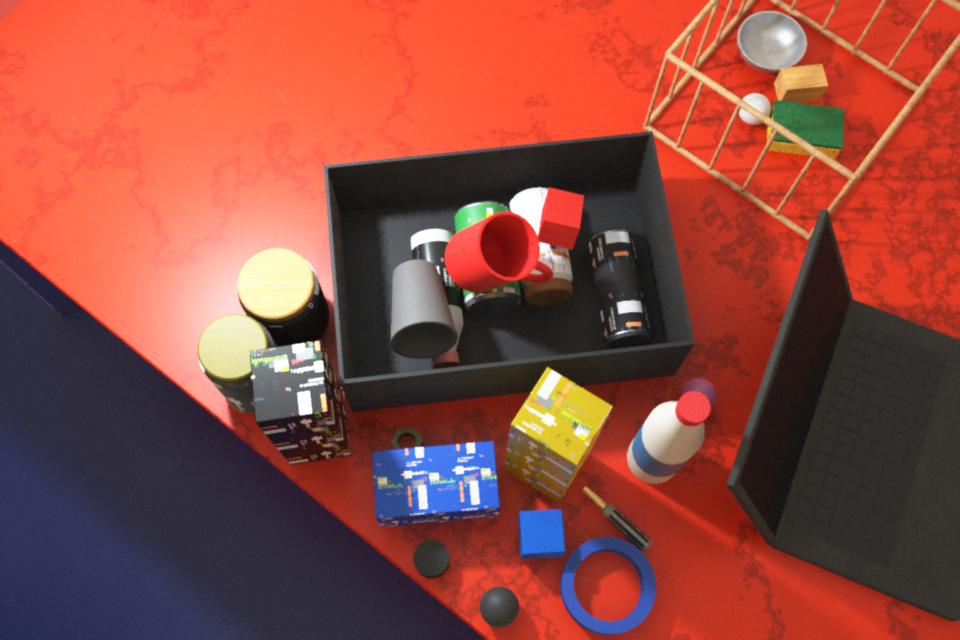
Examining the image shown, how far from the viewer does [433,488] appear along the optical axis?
3.606 feet

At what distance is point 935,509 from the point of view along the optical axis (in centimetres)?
114.7

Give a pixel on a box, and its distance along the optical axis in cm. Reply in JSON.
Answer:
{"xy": [435, 484], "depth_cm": 110.1}

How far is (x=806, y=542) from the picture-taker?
113.4 cm

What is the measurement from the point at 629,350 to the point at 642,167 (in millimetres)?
261

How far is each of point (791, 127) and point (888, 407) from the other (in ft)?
1.202

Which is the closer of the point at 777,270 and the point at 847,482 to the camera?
the point at 847,482

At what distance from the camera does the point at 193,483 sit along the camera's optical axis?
1834mm

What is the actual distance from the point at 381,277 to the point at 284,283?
0.157 metres

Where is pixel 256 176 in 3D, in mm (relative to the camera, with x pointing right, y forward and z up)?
(-282, 1292, 181)

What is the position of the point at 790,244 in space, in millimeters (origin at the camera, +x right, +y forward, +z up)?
(384, 1267, 93)

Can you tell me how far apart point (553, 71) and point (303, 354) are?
0.567 meters

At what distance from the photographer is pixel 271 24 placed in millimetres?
1368

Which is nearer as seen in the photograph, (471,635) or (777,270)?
(777,270)

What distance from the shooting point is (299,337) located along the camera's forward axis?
117.0 centimetres

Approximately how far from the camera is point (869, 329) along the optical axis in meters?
1.218

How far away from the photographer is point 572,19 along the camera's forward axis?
4.509 feet
